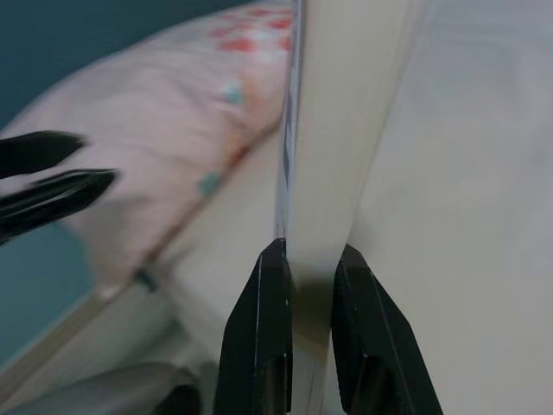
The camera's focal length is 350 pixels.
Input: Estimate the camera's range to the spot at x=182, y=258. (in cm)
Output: 37.7 cm.
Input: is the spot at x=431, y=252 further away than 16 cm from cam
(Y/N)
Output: Y.
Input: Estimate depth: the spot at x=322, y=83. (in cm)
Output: 6.6 cm.
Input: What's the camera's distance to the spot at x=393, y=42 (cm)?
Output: 6.3 cm.
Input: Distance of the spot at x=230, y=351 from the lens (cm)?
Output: 6.7 cm.
